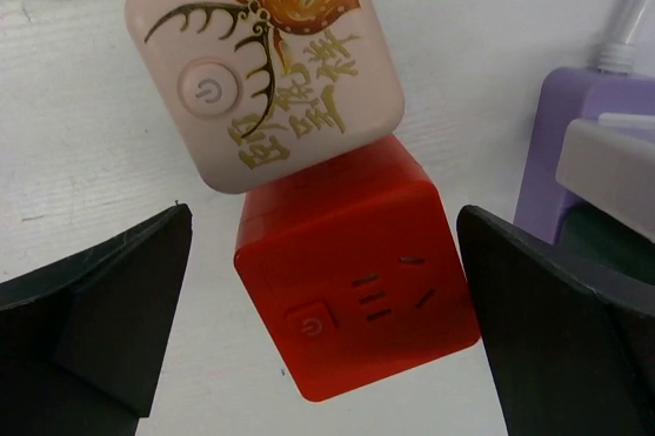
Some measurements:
What side-to-side motion aligns the claw with the red cube socket at pixel x=354, y=307? Use cm. Digits only. Positive means right. -> +0.9
Would the hand remain short of the purple power strip at pixel x=601, y=119 following a 10 centimetres forward move along its axis? -> No
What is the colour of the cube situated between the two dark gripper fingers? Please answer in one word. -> Red
Approach-axis distance from fingertips to the point at pixel x=630, y=178, please. Use cm. Digits only. -> 0.7
On which side, left or right, of the fingers is the purple power strip at pixel x=601, y=119? -> right
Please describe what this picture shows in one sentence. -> Two dark gripper fingers are positioned on either side of a red cube socket on a pale surface, with a beige cube decorated with a deer and gold characters beside it and part of a purple electrical item at the right.
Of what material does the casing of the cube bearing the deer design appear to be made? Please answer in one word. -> Plastic
